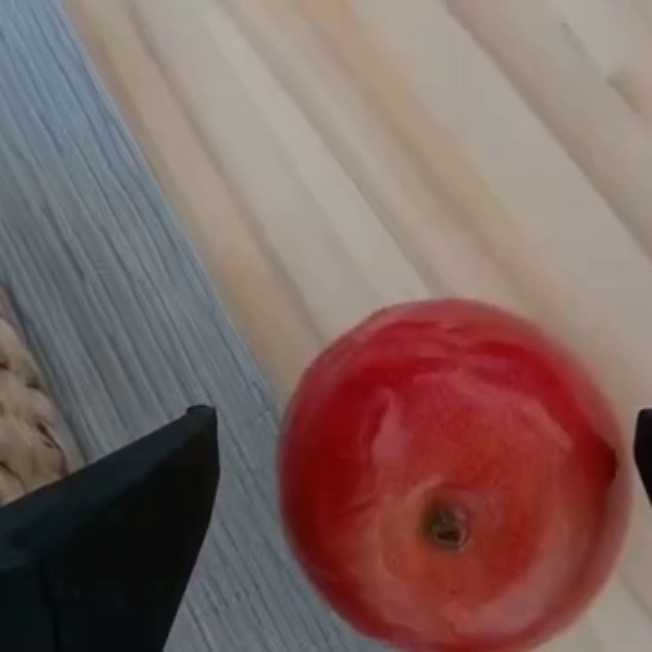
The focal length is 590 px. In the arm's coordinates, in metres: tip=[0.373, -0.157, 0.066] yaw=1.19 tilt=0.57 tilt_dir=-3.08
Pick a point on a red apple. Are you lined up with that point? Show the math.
Red apple: at (439, 480)
Going straight down, the gripper lands at: (439, 430)
Error right in the image ≈ -0.001 m
Error up in the image ≈ -0.009 m
Image right, in the arm's axes = (cos(yaw), sin(yaw)) = (cos(1.19), sin(1.19)) = (0.372, 0.928)
Image up, in the arm's axes = (-sin(yaw), cos(yaw)) = (-0.928, 0.372)
Move = error right * image right + error up * image up = -0.001 * (0.372, 0.928) + (-0.009) * (-0.928, 0.372) = (0.008, -0.004) m
Target = tip + move = (0.373, -0.157) + (0.008, -0.004) = (0.381, -0.161) m
Length of the move = sqrt(0.008^2 + (-0.004)^2) = 0.009 m
Lined up (within 0.02 m)? 0.009 < 0.02, so yes
